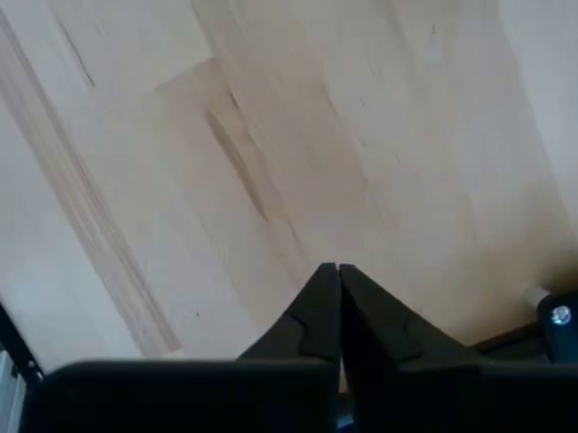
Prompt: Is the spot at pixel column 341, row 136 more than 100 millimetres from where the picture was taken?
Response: yes

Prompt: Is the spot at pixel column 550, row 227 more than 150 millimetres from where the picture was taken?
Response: yes

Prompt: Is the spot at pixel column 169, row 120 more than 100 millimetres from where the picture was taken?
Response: yes

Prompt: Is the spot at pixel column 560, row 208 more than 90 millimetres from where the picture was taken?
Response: yes

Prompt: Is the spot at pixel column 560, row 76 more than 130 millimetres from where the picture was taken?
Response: yes

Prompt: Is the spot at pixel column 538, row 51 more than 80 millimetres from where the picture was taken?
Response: yes

